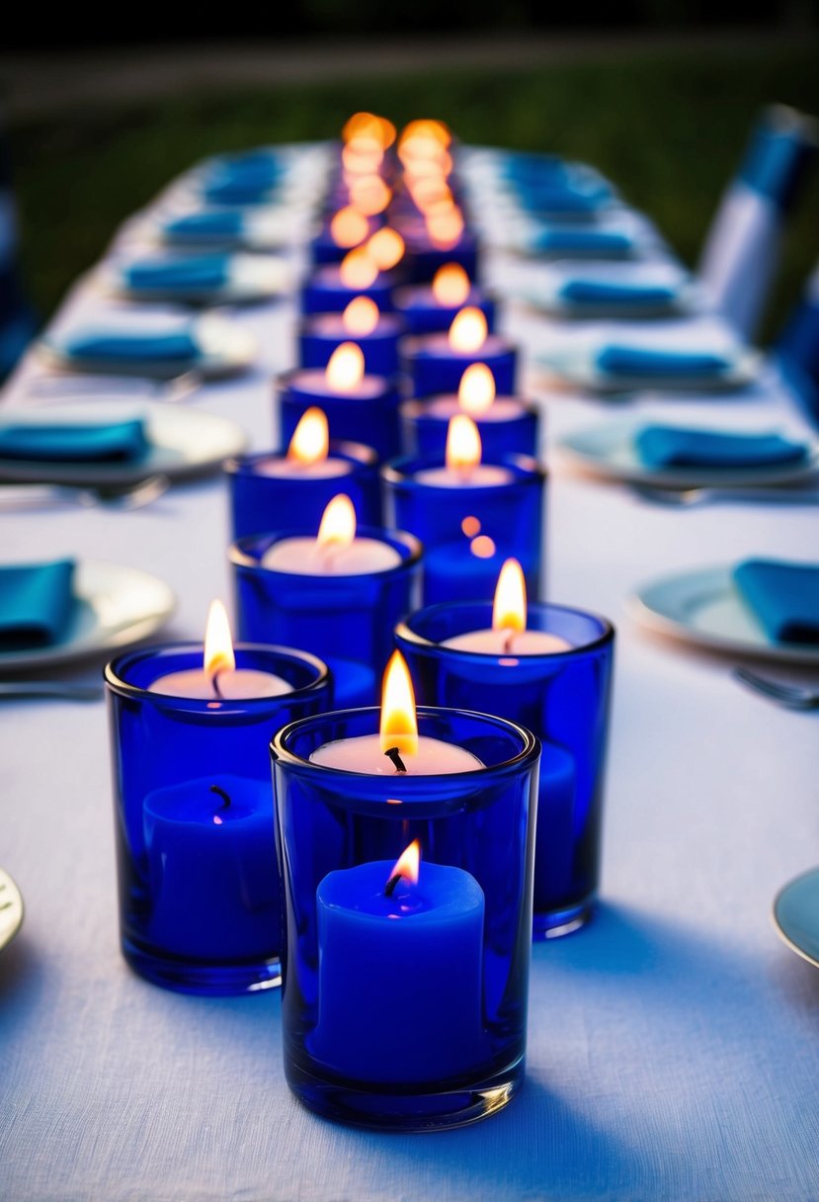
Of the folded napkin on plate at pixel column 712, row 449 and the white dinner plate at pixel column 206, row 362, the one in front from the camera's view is the folded napkin on plate.
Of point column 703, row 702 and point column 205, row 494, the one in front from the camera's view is point column 703, row 702.
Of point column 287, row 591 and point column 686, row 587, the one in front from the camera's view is point column 287, row 591.
